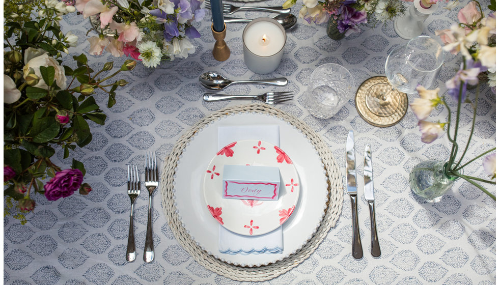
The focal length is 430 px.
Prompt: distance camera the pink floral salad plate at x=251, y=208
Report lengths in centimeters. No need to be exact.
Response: 80 cm.

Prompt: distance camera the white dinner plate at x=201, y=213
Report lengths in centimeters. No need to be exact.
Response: 80 cm.

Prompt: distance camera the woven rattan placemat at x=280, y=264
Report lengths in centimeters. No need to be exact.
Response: 79 cm.

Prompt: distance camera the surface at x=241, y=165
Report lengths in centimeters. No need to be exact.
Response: 80 cm.

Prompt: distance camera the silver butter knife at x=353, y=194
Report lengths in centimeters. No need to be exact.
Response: 81 cm.

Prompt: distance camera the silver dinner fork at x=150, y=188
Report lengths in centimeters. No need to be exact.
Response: 82 cm.

